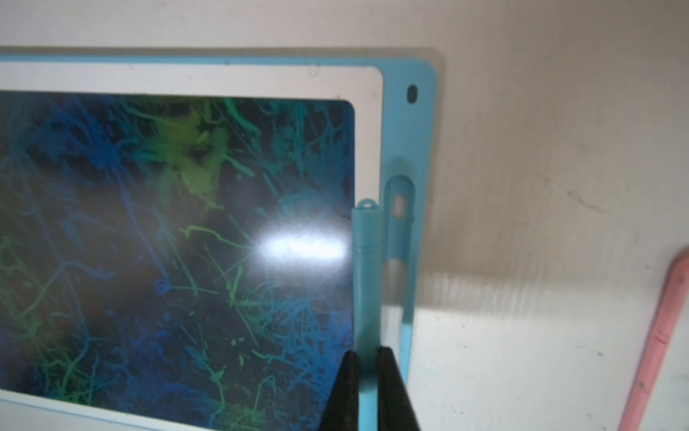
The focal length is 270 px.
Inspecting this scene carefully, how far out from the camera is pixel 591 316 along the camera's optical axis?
0.313 ft

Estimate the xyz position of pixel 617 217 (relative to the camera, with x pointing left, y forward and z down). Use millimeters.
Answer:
(-90, 83, 1)

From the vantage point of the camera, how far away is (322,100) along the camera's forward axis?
0.086m

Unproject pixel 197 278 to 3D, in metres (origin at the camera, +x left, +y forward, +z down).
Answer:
(0.063, 0.119, 0.025)

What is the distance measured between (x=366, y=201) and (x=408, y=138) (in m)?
0.024

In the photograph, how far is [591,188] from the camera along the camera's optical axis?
0.082 meters

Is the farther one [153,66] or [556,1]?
[153,66]

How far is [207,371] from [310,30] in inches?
5.83

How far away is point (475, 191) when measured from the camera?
8.9cm

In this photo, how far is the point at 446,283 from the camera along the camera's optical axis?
4.02 inches

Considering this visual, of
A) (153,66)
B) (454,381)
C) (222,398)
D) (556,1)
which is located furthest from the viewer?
(222,398)

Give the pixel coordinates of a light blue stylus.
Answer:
(366, 269)

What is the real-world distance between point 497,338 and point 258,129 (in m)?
0.118

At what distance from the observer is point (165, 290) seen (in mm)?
124

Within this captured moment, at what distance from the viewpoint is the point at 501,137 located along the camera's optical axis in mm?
82

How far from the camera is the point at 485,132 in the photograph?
8.2cm

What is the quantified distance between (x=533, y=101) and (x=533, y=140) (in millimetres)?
11
